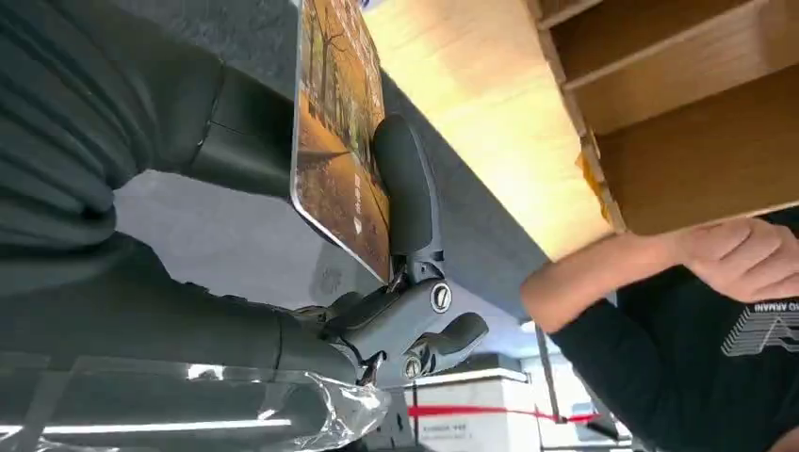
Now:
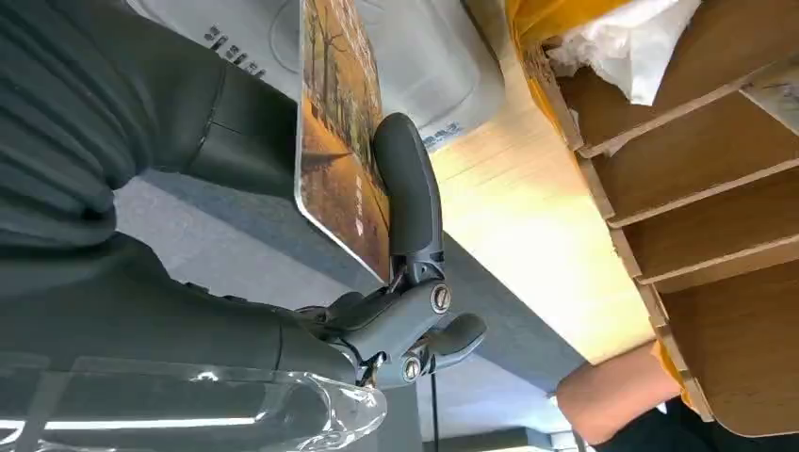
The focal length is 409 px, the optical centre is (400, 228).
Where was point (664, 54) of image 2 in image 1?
out of view
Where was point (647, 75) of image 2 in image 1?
out of view
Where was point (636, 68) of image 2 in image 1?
out of view
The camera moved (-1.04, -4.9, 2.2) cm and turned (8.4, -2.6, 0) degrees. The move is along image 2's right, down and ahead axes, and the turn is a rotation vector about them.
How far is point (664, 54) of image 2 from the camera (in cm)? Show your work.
In image 1: out of view, so can't triangulate
Depth by eye: about 10.4 cm
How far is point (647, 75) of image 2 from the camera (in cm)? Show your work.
In image 1: out of view, so can't triangulate
Depth by eye: about 10.5 cm
